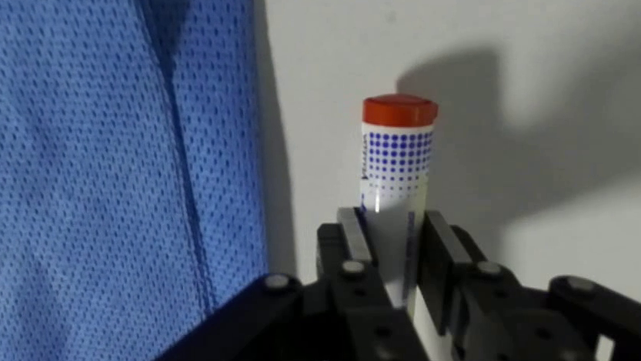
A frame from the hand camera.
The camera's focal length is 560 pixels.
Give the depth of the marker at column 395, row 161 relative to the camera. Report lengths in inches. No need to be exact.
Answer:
about 6 inches
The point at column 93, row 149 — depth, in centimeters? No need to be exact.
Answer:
about 18 centimeters
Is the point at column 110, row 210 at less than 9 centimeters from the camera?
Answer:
no
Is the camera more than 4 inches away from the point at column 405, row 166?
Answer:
yes
